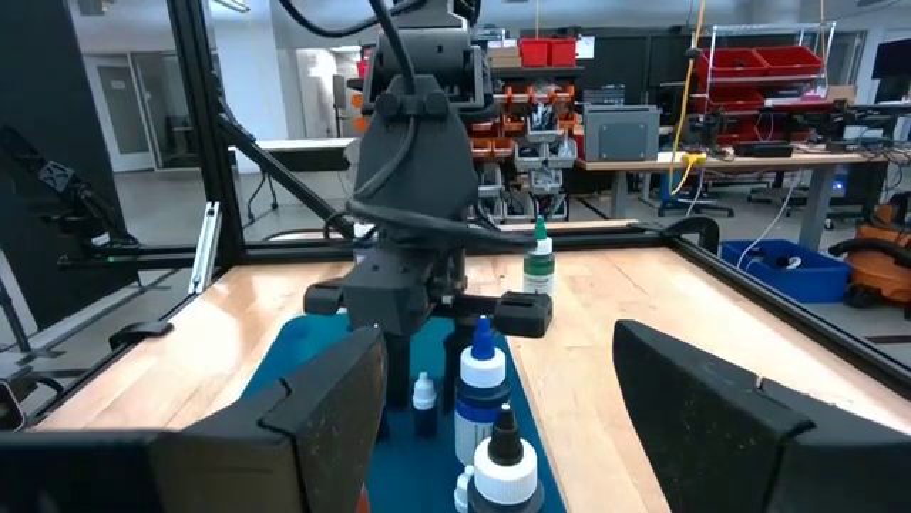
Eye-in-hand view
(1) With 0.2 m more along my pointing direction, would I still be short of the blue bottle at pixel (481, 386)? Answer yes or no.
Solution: no
